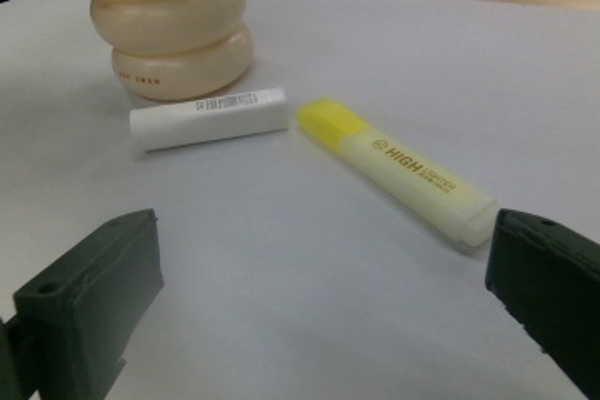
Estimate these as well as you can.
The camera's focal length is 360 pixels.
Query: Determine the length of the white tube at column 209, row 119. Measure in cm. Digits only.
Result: 8.7
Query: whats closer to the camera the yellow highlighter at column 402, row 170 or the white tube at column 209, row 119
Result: yellow highlighter
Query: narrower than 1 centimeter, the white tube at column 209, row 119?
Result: no
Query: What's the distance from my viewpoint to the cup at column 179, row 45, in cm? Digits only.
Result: 22.0
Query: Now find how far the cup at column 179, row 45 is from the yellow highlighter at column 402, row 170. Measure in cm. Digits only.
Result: 15.4
